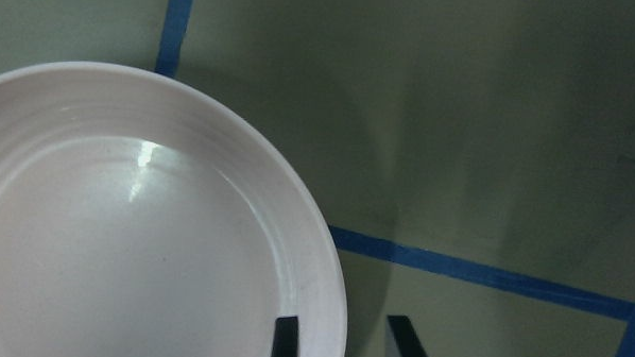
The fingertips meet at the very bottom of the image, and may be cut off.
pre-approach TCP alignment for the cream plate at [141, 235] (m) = 0.09 to the left, 0.02 up
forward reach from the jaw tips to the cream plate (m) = 0.07
